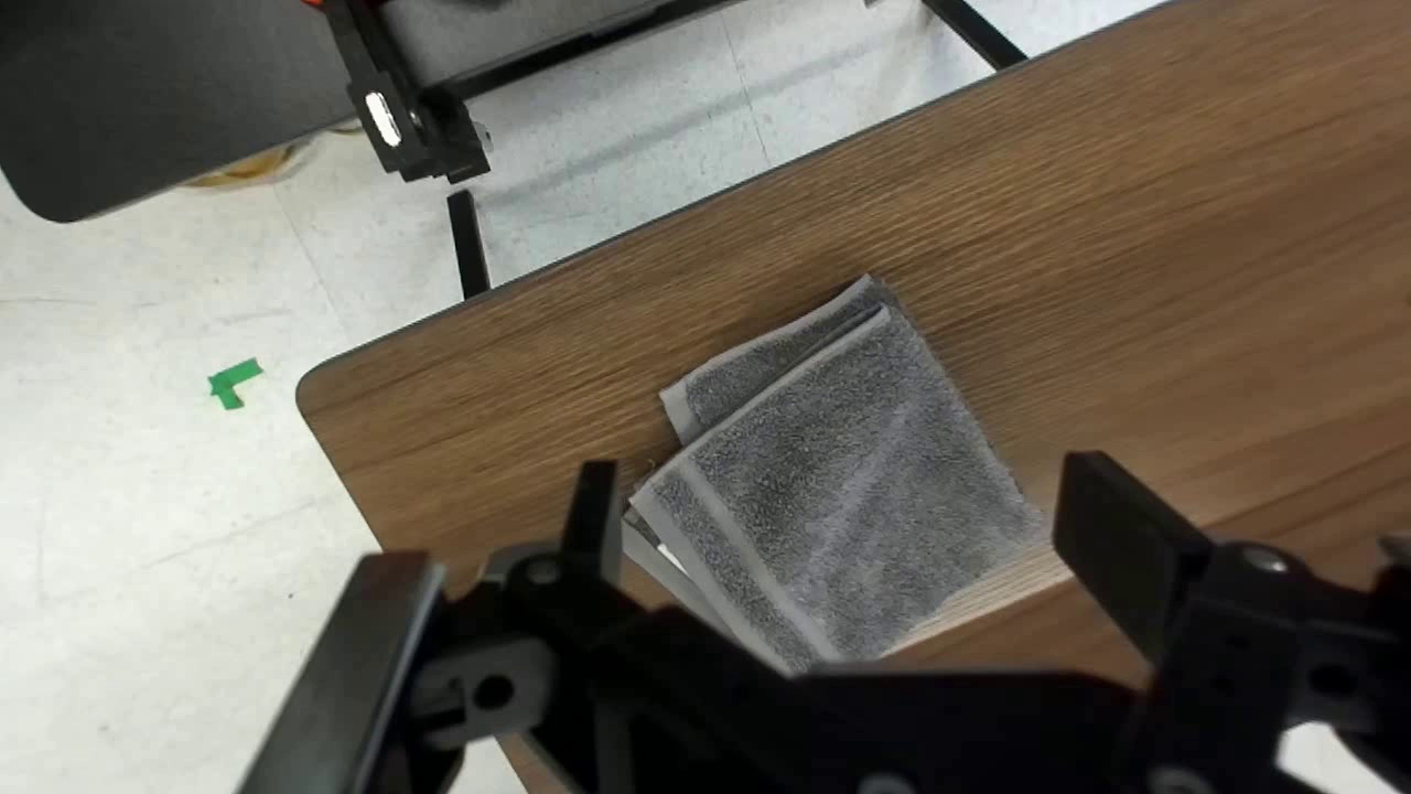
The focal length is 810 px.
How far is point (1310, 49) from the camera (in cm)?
39.2
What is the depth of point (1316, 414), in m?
0.46
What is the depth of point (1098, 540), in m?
0.15
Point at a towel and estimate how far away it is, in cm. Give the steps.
Position in the image: (835, 505)
Opposite edges: (691, 577), (960, 397)
Size in the image = sqrt((960 - 691)^2 + (577 - 397)^2) = 324 px
True size: about 17.3 cm
Distance from the camera = focal length * true size / size in the image = 810 * 17.3 / 324 = 43.2 cm
